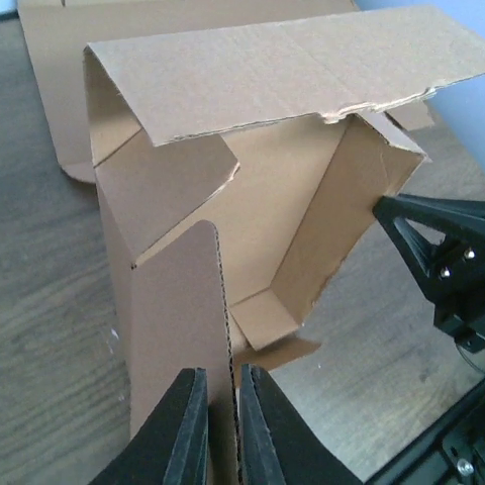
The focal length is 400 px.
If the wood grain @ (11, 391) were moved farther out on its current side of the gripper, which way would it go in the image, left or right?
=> Left.
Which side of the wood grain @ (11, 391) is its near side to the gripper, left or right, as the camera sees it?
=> Right.
